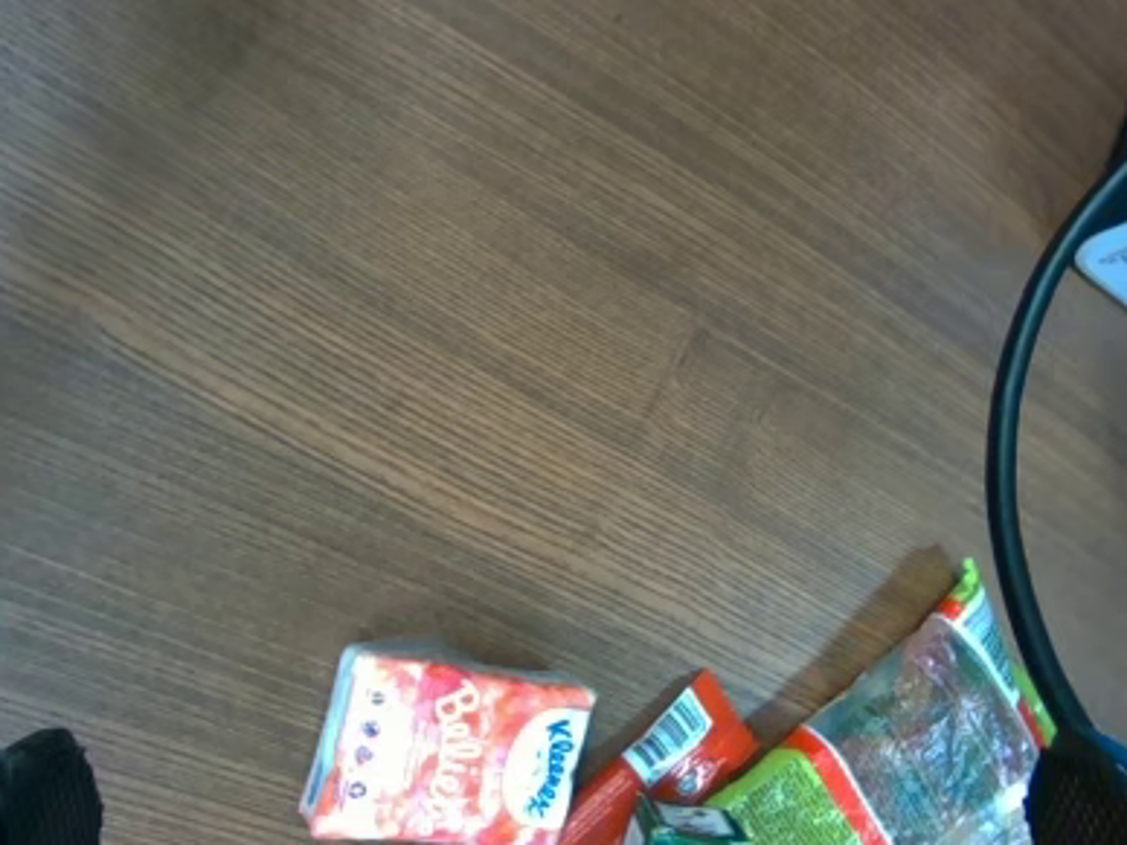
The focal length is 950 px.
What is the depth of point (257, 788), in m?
0.273
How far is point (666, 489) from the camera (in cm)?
32.0
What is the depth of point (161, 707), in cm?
26.4
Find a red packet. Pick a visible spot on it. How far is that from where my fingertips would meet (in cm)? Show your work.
Where the fingertips would meet: at (558, 780), depth ≈ 9.5 cm
Red packet: at (454, 736), depth ≈ 26.1 cm
Forward = object depth − fingertip depth = 26.1 − 9.5 = 16.6 cm
Right of the fingertips ≈ -3.0 cm
Down from the fingertips ≈ 4.6 cm
Distance = √(forward² + right² + down²) = √(16.6² + (-3.0)² + 4.6²) = 17.5 cm
